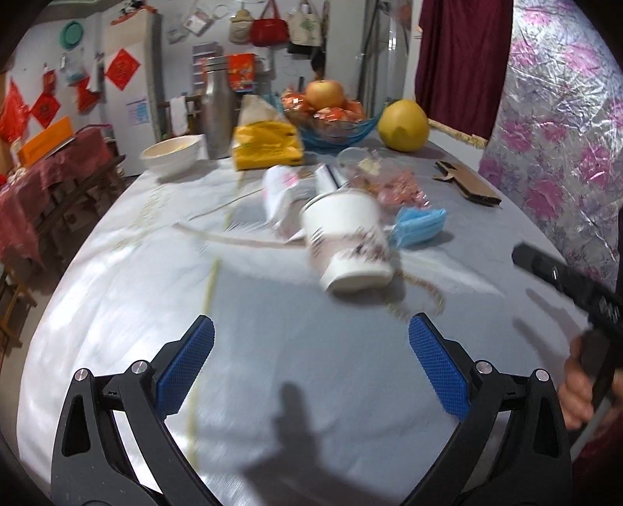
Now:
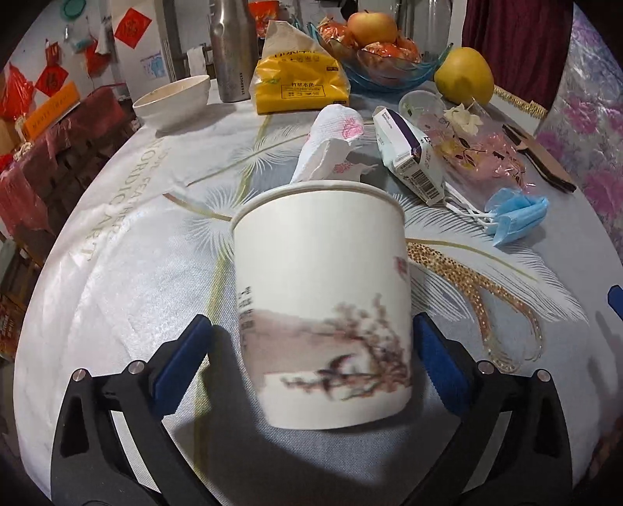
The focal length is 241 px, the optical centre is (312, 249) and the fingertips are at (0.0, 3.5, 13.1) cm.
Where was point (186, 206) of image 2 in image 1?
[191, 232]
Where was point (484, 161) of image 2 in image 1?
[382, 191]
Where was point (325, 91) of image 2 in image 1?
[284, 152]
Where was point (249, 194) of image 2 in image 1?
[231, 226]
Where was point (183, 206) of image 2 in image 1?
[189, 232]
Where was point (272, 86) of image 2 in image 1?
[247, 149]
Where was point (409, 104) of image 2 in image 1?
[342, 158]
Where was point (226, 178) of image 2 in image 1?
[217, 215]
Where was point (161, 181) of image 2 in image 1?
[170, 215]
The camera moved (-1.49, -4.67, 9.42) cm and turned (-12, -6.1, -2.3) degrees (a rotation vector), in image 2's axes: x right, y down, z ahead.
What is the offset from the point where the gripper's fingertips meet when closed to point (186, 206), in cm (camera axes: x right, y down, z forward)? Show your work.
Match in image 1: (191, 232)
Lens distortion: large, but it mostly cancels out here
Without the rotation = (191, 232) rotated by (12, 6.1, 2.3) degrees = (219, 177)
Parallax in x = 219 - 186 = 33 px
Pixels from centre = 219 - 312 = -93 px
Depth = (focal length * move right - pixels from centre * move ahead) / parallax = (241 * (-1.49) - (-93) * 9.42) / 33 = (-359.09 - (-876.06)) / 33 = 516.97 / 33 = 15.7 cm
Right of the camera ~ -9.2 cm
Down from the camera ~ -3.1 cm
From the fingertips = (right, down, depth) - fingertips = (-9.2, -3.1, 15.7) - (0.0, 3.5, 13.1) = (-9.2, -6.6, 2.6) cm
Is that point where the fingertips would close? no
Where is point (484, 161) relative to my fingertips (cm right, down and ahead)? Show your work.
Match in image 1: (382, 191)
Lens distortion: too large to triangulate
Depth by eye ~ 13.6 cm
Right of the camera ~ 12.8 cm
Down from the camera ~ -6.5 cm
From the fingertips = (right, down, depth) - fingertips = (12.8, -6.5, 13.6) - (0.0, 3.5, 13.1) = (12.8, -10.0, 0.5) cm
Is that point where the fingertips would close? no
